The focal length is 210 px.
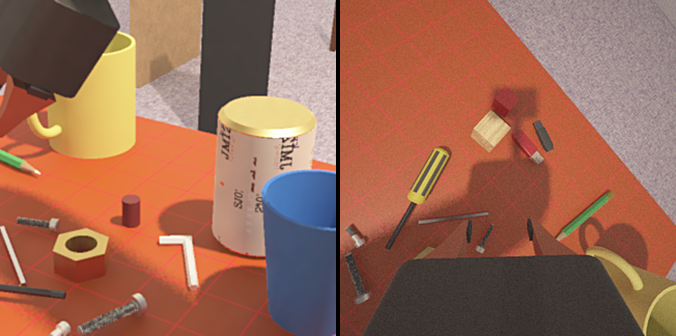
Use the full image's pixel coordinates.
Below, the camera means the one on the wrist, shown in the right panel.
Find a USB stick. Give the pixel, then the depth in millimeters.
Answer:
[543, 136], 290 millimeters

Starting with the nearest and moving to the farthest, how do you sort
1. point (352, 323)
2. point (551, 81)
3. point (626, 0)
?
point (352, 323) < point (551, 81) < point (626, 0)

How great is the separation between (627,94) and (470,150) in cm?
162.5

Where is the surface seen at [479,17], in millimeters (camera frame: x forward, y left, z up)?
(299, 42, 219)

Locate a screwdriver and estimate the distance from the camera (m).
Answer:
(422, 186), 0.227 m

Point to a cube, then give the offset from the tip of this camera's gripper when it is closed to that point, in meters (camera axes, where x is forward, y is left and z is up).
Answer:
[490, 131], offset (0.089, 0.015, 0.087)

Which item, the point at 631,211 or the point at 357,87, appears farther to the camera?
the point at 631,211

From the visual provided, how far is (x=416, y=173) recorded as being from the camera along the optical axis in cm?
24.5

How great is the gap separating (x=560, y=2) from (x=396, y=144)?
68.40 inches

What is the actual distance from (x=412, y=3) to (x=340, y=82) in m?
0.145

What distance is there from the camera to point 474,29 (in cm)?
29.4

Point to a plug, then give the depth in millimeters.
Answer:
(526, 146), 279 millimeters

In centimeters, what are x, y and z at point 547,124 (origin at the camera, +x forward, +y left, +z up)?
(30.6, -5.8, 6.4)

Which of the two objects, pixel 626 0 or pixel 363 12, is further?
pixel 626 0

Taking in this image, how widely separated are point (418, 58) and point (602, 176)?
0.311m

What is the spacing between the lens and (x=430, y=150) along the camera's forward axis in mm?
253

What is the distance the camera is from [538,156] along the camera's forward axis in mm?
282

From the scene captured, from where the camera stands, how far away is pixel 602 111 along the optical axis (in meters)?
1.428

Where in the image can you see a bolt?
[357, 281]

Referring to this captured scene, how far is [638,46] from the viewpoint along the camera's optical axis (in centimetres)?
161.6

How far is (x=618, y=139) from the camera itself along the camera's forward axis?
1.434 m

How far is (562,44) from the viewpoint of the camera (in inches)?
55.68
